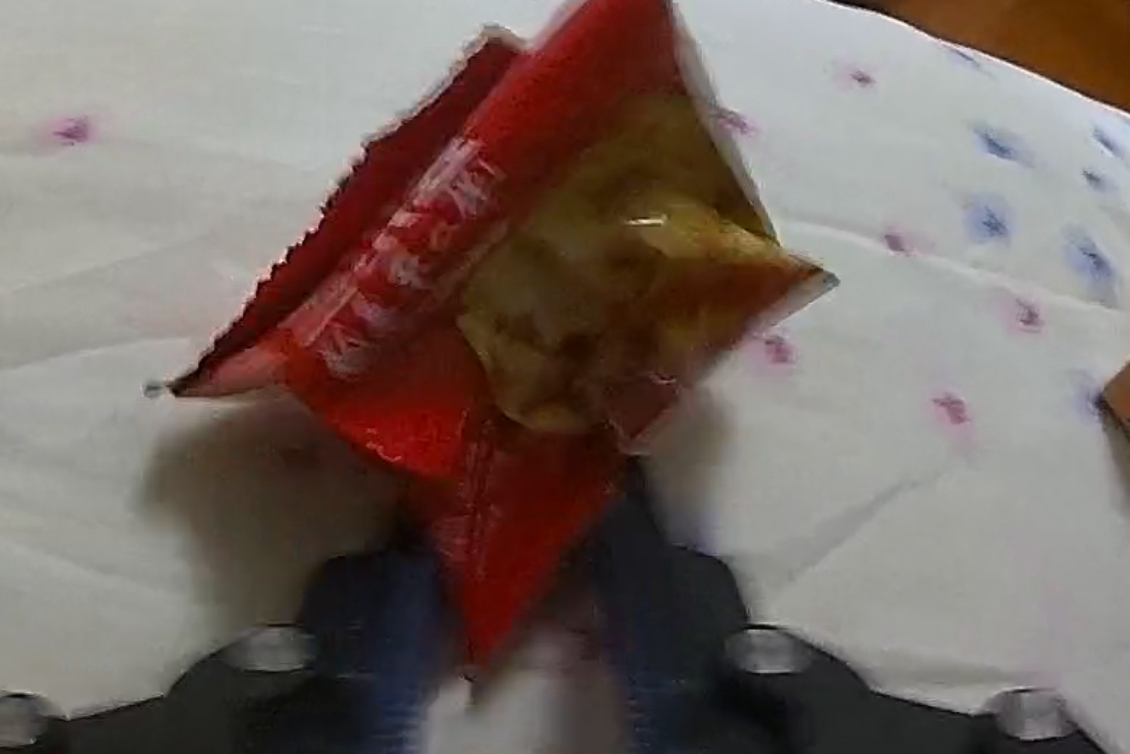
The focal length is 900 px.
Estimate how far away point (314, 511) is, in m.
0.119
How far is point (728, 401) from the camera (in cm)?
14.4
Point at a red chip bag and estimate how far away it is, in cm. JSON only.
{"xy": [528, 265], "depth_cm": 8.6}
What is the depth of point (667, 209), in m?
0.085
